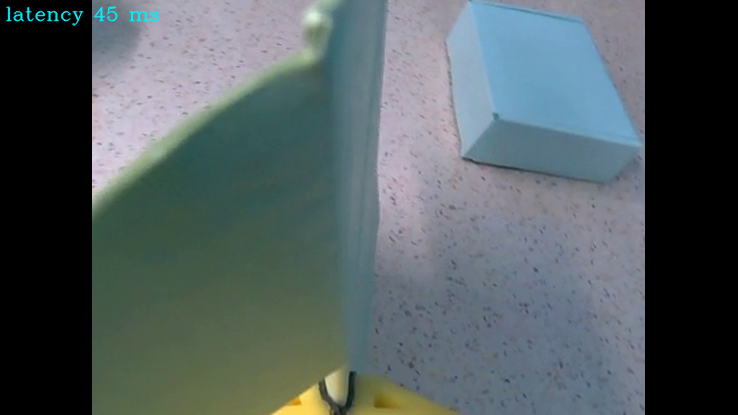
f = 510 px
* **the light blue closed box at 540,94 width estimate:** 12.3 cm
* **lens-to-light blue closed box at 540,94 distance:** 34.5 cm
